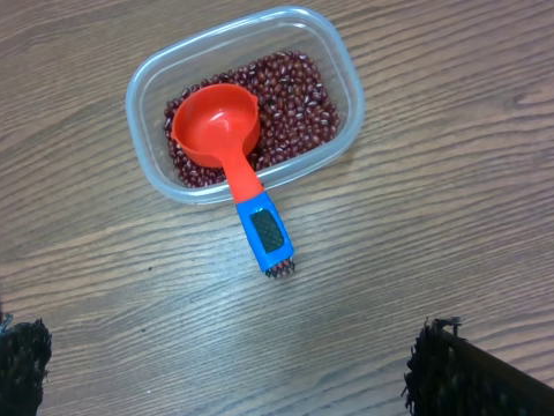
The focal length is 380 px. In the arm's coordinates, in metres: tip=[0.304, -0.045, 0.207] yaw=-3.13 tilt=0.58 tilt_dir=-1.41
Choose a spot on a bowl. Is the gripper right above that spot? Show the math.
Bowl: at (285, 28)
Going straight down, the gripper lands at: (260, 287)
Gap right in the picture ≈ 0.021 m
Gap up in the picture ≈ 0.190 m
Picture right, in the arm's axes = (cos(yaw), sin(yaw)) = (cos(-3.13), sin(-3.13)) = (-1.000, -0.012)
Picture up, in the arm's axes = (-sin(yaw), cos(yaw)) = (0.012, -1.000)
Move = gap right * picture right + gap up * picture up = 0.021 * (-1.000, -0.012) + 0.190 * (0.012, -1.000) = (-0.019, -0.190) m
Target = tip + move = (0.304, -0.045) + (-0.019, -0.190) = (0.285, -0.235) m
Distance to move = sqrt((-0.019)^2 + (-0.190)^2) = 0.191 m
Lined up (within 0.02 m)? 0.191 >= 0.02, so no
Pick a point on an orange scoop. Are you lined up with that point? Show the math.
Orange scoop: at (216, 132)
Going straight down, the gripper lands at: (260, 287)
Gap right in the picture ≈ -0.034 m
Gap up in the picture ≈ 0.122 m
Picture right, in the arm's axes = (cos(yaw), sin(yaw)) = (cos(-3.13), sin(-3.13)) = (-1.000, -0.012)
Picture up, in the arm's axes = (-sin(yaw), cos(yaw)) = (0.012, -1.000)
Move = gap right * picture right + gap up * picture up = -0.034 * (-1.000, -0.012) + 0.122 * (0.012, -1.000) = (0.035, -0.122) m
Target = tip + move = (0.304, -0.045) + (0.035, -0.122) = (0.339, -0.167) m
Distance to move = sqrt(0.035^2 + (-0.122)^2) = 0.127 m
Lined up (within 0.02 m)? 0.127 >= 0.02, so no
